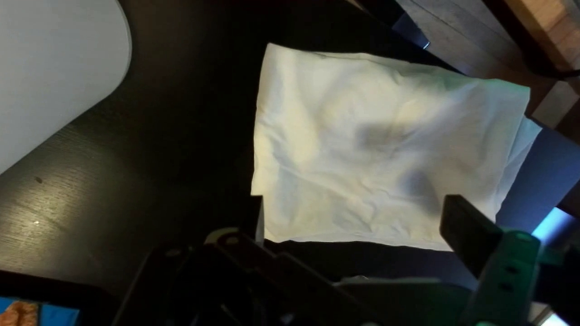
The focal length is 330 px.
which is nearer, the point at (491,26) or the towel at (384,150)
The towel at (384,150).
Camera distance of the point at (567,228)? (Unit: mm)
938 millimeters.
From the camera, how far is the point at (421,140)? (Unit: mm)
434 millimeters.
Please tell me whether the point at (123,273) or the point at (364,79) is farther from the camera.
The point at (123,273).
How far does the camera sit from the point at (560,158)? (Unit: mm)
481 millimeters.
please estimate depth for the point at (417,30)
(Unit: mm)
1007 millimeters.
